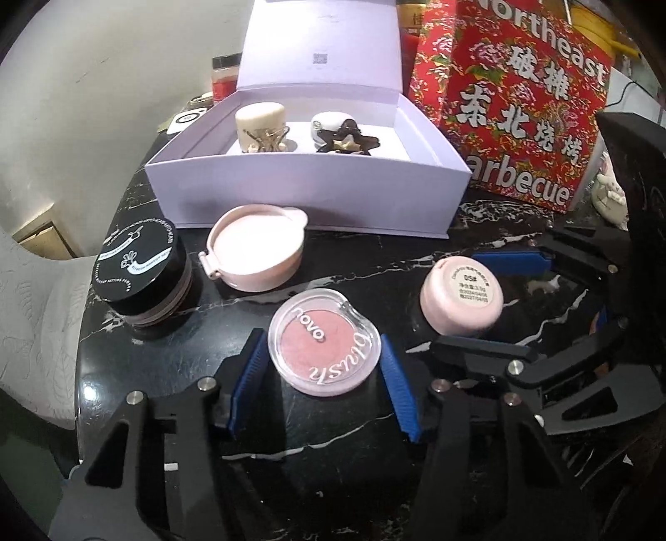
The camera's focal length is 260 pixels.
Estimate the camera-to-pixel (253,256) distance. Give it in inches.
5.4
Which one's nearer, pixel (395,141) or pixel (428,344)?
pixel (428,344)
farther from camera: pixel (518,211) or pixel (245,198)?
pixel (518,211)
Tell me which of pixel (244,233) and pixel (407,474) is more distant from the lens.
pixel (244,233)
